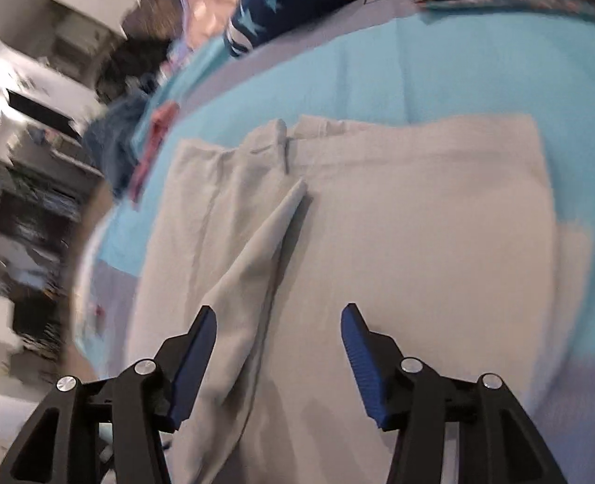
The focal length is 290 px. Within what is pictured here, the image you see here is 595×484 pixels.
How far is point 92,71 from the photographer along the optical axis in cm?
244.5

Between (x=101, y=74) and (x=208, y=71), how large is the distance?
89.7 cm

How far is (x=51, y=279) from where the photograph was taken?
3.160m

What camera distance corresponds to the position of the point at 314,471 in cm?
11.6

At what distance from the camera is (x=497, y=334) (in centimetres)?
9.0

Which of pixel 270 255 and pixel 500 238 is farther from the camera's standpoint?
pixel 270 255

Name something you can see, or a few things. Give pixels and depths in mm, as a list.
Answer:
- beige garment (401,238): 135 mm
- bed (424,65): 158 mm

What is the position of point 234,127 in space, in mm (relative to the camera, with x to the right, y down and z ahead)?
(-64, -118, 274)

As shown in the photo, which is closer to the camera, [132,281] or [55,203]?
[132,281]

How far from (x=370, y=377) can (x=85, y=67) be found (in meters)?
4.241

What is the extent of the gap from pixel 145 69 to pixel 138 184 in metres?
0.807

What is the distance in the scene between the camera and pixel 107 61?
933mm

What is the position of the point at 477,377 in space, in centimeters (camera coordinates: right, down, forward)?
(7.3, 5.4, 8.8)

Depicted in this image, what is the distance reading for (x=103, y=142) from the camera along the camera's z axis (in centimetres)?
85.8

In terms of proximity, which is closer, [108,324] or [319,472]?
[319,472]

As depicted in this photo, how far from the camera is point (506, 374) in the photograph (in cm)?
8.3

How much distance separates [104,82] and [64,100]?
6.859 feet

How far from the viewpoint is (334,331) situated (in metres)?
0.142
